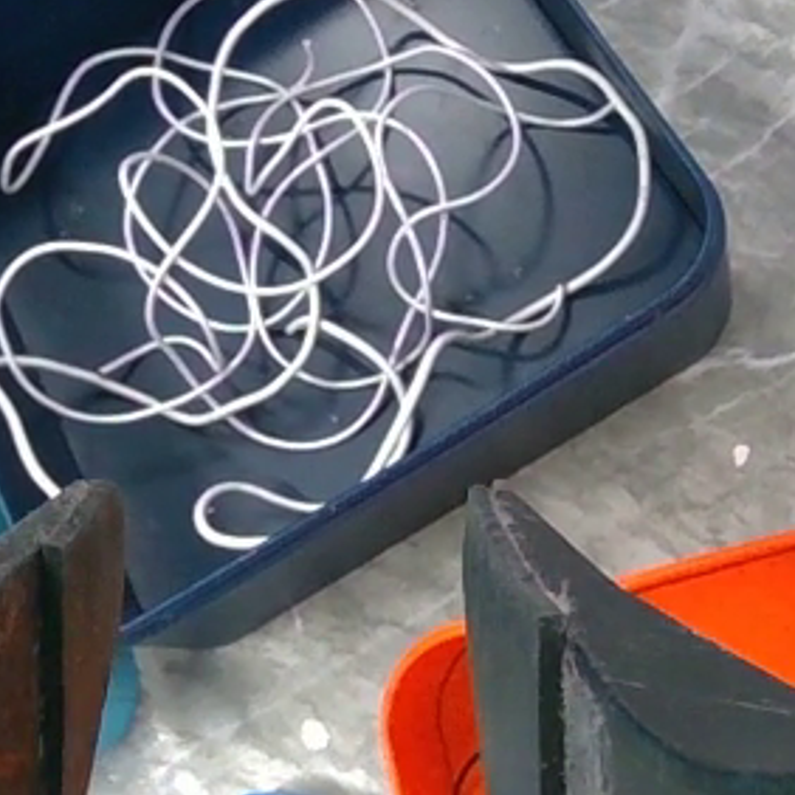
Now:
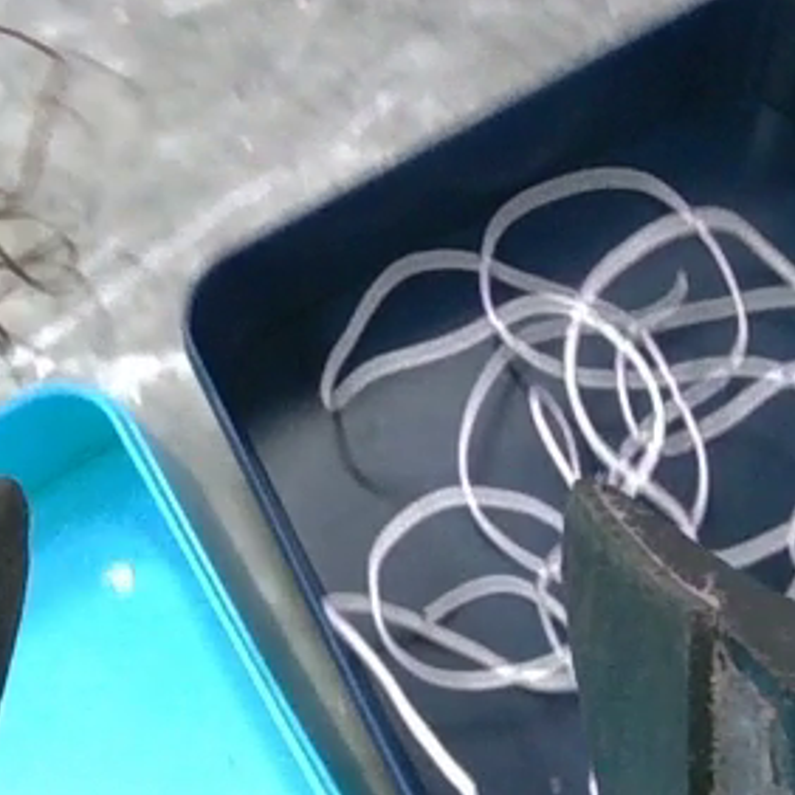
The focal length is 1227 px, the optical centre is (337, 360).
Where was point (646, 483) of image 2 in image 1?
[287, 235]
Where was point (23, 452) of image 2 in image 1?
out of view
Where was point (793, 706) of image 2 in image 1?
on the gripper
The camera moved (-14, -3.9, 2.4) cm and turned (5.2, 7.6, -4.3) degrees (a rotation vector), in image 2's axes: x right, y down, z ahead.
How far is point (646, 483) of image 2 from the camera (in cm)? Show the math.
Same point in image 1: (287, 235)
Lens distortion: small
Corrected for the turn = (287, 235) rotated by (-5.2, -7.6, 4.3) degrees = (128, 336)
Disparity in x = 128 - 646 = -518 px
Pixels from centre = 128 - 337 = -209 px
Depth = (focal length * move right - pixels from centre * move ahead) / disparity = (1227 * (-14) - (-209) * 2.4) / (-518) = (-17178 - (-501.6)) / (-518) = -16676.4 / (-518) = 32.2 cm
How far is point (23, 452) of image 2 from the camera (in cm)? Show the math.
Same point in image 1: out of view, so can't triangulate
Estimated depth ~ 33.1 cm
